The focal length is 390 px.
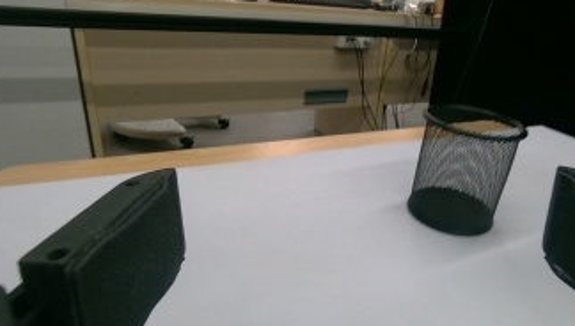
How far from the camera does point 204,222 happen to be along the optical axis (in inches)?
13.38

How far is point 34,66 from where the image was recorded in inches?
48.00

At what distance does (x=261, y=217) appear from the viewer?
351 millimetres

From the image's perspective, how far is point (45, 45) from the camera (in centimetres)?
120.6

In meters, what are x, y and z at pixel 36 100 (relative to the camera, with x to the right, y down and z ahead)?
(-0.773, -0.195, 1.257)

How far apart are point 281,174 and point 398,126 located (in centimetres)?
158.1

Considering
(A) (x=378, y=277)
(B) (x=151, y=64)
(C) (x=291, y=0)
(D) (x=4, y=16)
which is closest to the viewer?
(A) (x=378, y=277)

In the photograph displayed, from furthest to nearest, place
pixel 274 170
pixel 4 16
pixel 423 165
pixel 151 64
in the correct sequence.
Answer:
pixel 151 64 > pixel 4 16 > pixel 274 170 > pixel 423 165

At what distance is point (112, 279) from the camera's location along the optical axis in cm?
6.7

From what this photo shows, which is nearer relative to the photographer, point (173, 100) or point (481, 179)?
point (481, 179)

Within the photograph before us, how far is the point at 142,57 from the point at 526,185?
125.9cm

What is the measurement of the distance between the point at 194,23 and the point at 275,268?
0.93 metres

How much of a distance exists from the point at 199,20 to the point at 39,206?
0.82 meters

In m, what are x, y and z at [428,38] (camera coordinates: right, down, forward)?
(0.526, -0.466, 1.386)

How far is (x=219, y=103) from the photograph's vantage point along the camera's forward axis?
5.030ft

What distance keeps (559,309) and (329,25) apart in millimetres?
1076

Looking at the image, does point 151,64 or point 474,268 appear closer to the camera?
point 474,268

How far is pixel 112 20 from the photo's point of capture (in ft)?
3.27

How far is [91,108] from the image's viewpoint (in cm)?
134.8

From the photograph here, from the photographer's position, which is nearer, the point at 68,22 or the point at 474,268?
the point at 474,268

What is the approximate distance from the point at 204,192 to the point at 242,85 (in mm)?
1195

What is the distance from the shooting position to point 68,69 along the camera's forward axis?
125.3 cm

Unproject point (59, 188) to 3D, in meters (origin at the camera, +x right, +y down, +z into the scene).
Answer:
(-0.213, 0.024, 0.381)
